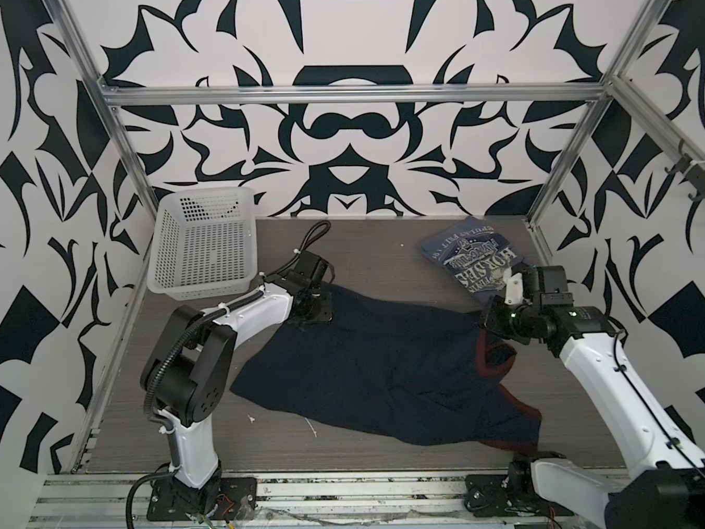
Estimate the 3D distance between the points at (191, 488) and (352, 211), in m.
0.86
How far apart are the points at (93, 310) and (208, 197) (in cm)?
43.3
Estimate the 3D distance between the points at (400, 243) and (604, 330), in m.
0.67
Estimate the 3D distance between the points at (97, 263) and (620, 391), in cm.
104.6
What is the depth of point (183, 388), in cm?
48.9
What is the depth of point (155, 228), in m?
1.06
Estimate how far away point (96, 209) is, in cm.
96.4
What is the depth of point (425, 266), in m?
1.12
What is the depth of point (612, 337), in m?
0.53
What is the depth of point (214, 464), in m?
0.66
